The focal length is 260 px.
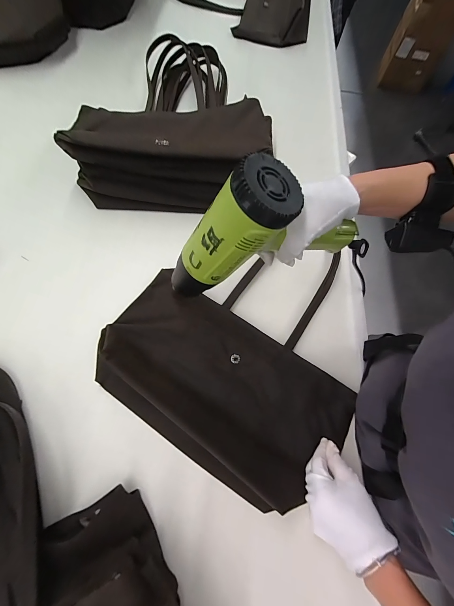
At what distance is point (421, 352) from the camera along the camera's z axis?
247mm

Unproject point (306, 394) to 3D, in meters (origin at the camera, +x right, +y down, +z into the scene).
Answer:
(0.129, 0.148, 0.426)

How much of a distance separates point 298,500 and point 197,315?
0.996 ft

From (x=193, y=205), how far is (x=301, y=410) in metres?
0.442

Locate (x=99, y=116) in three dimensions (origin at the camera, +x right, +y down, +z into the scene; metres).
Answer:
(-0.279, -0.409, 0.575)

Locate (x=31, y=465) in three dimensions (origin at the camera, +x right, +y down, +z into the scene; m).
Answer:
(-0.282, 0.234, 0.379)

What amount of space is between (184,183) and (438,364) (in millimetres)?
489

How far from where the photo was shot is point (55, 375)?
449mm

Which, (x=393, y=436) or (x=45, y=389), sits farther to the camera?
(x=45, y=389)

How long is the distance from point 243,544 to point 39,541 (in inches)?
10.49

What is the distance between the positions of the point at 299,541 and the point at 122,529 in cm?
26.0

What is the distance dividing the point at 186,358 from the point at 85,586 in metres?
0.278

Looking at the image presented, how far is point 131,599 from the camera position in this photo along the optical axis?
10.55 inches

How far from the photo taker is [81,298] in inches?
20.28

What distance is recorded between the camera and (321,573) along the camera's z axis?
1.253 feet

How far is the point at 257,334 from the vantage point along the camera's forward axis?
1.507 ft

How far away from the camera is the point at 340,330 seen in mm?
526

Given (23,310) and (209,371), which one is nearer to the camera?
(209,371)

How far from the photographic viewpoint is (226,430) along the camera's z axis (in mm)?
393

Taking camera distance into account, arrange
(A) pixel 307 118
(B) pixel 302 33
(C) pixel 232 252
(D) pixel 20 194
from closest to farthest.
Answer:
(C) pixel 232 252
(D) pixel 20 194
(B) pixel 302 33
(A) pixel 307 118

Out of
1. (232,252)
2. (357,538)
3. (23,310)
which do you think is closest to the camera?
(232,252)

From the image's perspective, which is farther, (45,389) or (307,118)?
(307,118)

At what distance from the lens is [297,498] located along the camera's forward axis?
0.355m
